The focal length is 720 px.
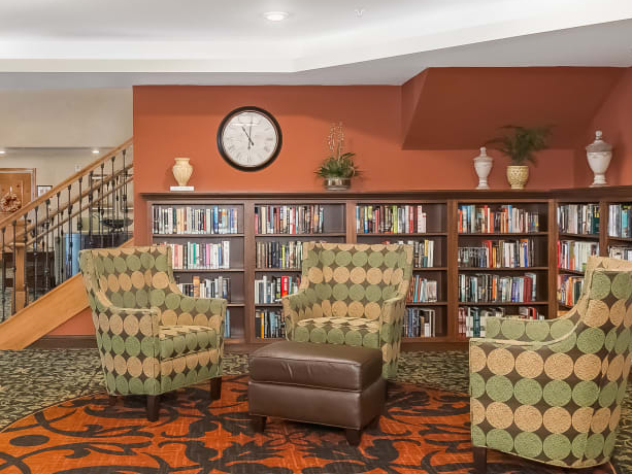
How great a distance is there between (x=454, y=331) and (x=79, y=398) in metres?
3.70

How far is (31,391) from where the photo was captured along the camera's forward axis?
534cm

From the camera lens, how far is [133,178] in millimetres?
7198

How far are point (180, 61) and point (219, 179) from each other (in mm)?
1361

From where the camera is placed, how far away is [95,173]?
1326 centimetres

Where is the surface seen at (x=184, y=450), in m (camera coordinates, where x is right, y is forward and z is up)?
(-0.76, 4.12, -1.23)

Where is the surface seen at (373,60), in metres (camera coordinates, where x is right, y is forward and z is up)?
(0.48, 6.17, 1.50)

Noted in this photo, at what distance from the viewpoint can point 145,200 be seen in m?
7.05

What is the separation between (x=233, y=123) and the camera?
7.33 metres

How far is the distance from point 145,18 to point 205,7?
0.57 m

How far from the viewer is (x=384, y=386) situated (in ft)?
15.5

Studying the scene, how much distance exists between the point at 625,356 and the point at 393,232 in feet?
11.6

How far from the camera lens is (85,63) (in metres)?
6.38

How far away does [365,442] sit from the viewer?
436 centimetres

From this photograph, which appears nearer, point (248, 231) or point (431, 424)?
point (431, 424)

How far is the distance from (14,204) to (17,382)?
22.7ft

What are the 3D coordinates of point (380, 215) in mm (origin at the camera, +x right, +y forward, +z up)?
(632, 7239, 212)

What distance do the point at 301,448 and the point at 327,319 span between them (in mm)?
1514

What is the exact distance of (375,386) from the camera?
178 inches

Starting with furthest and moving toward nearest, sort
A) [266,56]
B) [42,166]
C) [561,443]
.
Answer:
[42,166] → [266,56] → [561,443]

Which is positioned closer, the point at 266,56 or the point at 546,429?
the point at 546,429

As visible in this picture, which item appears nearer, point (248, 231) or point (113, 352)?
point (113, 352)

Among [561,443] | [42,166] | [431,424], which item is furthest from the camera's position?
[42,166]
